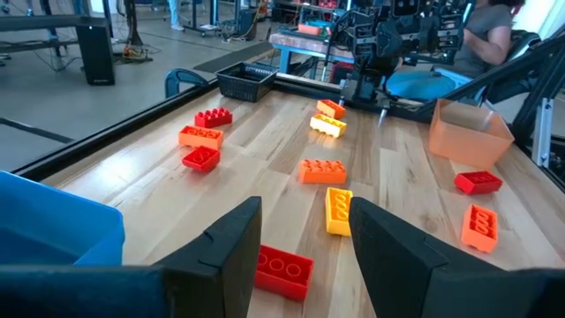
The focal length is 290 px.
**A curtain drawn across the picture starting from the left side would cover which first, the small red block at x=283, y=276 or the long orange block at x=479, y=232?**
the small red block

**Scanning the image left to right, which of the long orange block at x=479, y=232 or the small red block at x=283, y=276 would the arm reach last?**
the long orange block

**Sorting the small red block at x=283, y=276 and the yellow-orange block at x=338, y=197 by pixel row counted from the top, smallest first, which ends up first in the list: the small red block at x=283, y=276 or the yellow-orange block at x=338, y=197?**
the yellow-orange block

